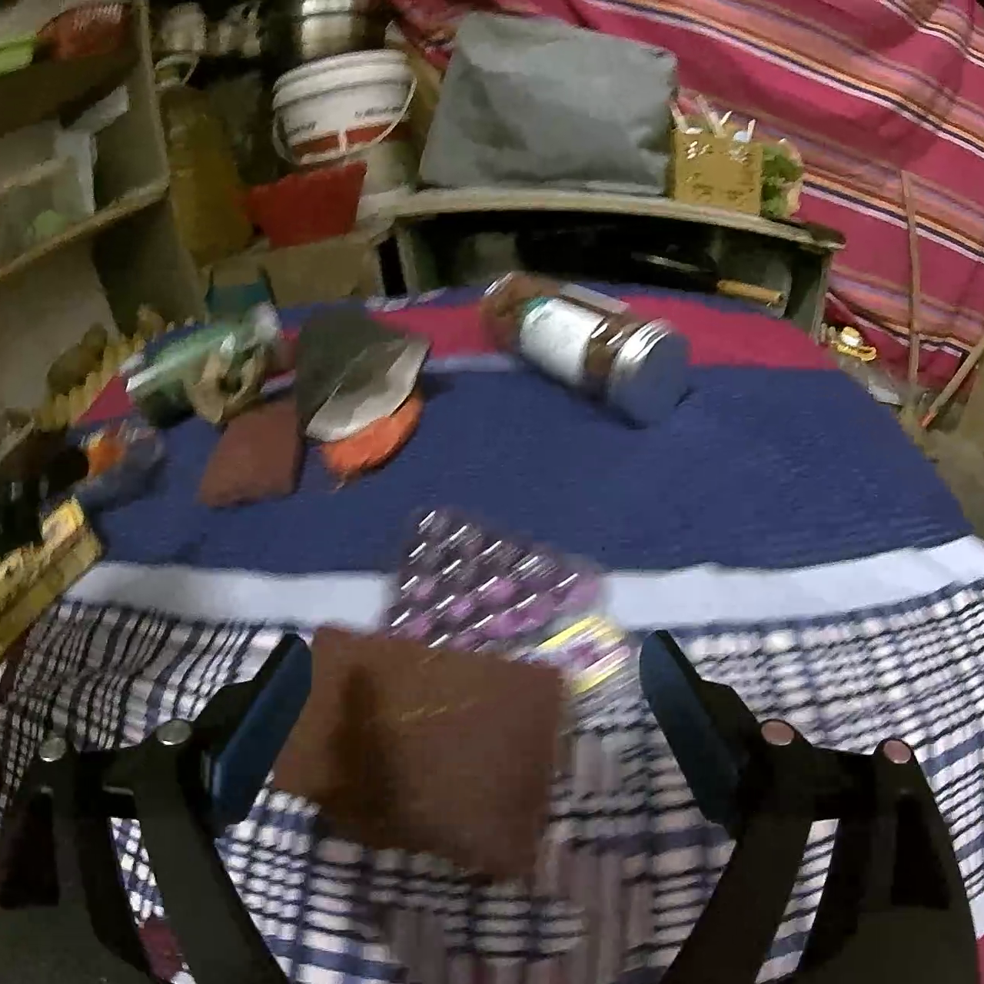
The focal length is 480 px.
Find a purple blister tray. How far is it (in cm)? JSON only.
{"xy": [477, 588], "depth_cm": 17.4}
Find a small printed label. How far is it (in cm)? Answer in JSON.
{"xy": [554, 331], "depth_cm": 26.2}
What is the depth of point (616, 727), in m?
0.14
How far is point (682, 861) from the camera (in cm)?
9.9
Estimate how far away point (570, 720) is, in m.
0.14
